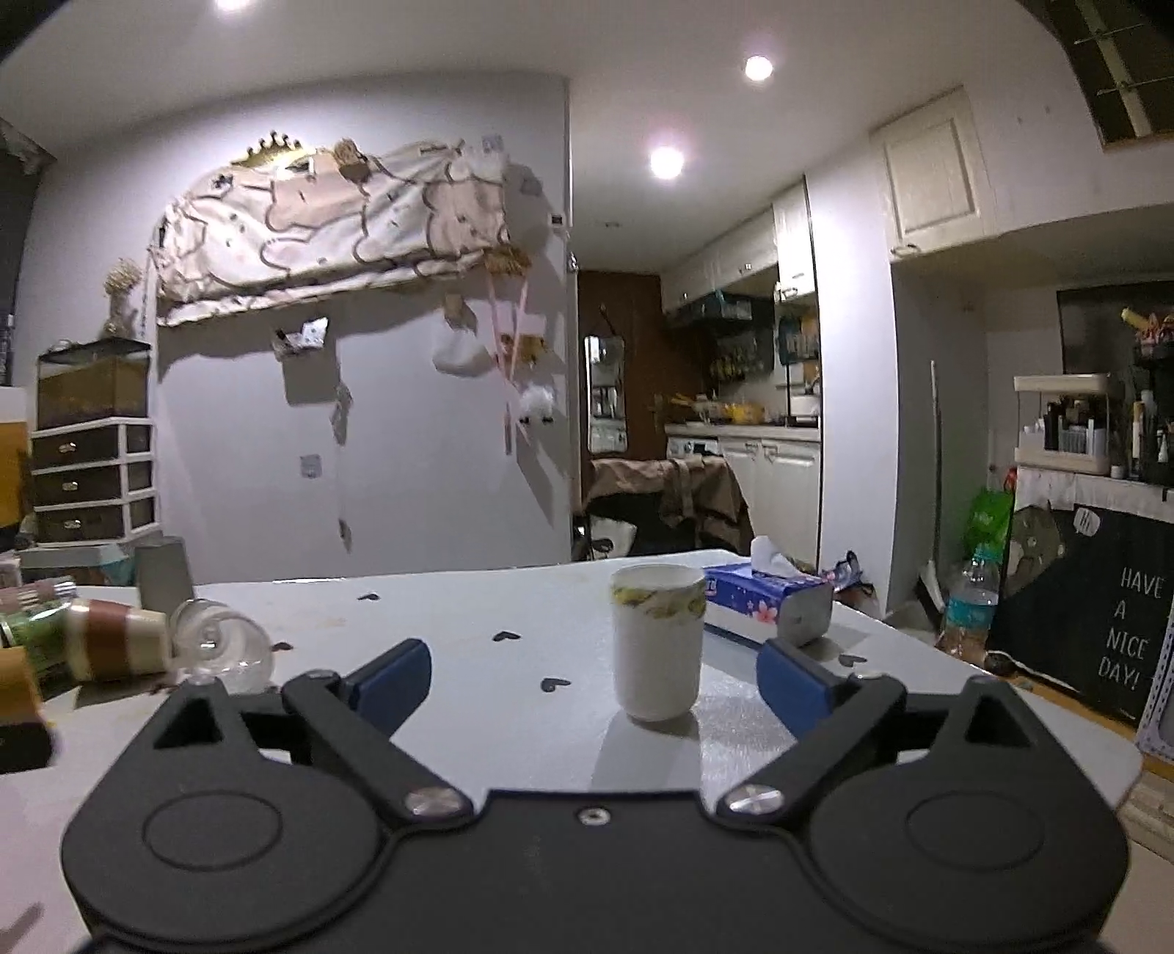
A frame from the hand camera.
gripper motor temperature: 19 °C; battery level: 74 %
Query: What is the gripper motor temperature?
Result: The gripper motor temperature is 19 °C.
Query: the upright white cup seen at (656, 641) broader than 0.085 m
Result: Nope.
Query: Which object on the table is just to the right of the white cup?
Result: A tissue packet is just to the right of the white cup.
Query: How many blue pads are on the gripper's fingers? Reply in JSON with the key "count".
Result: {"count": 2}
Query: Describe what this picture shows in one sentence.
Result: A black gripper with blue pads faces a white table holding a cup, a tissue packet and some cups lying on their sides, with a room and kitchen area behind.
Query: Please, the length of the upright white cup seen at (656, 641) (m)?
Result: 0.111
